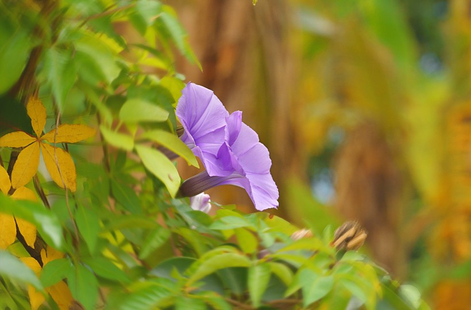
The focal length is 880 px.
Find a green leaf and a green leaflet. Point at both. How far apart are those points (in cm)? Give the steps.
Green leaf: pixel (218, 265), depth: about 51.5 cm
Green leaflet: pixel (172, 144), depth: about 51.6 cm
Gap in the image plane: about 7.6 cm
Depth gap = 51.6 - 51.5 = 0.1 cm
Total distance = sqrt(gap in the image plane^2 + depth gap^2) = sqrt(7.6^2 + 0.1^2) = 7.6 cm
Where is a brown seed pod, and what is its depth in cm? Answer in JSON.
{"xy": [349, 236], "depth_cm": 56.8}
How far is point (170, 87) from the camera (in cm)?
55.9
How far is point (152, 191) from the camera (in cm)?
58.7
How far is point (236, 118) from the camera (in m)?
0.539
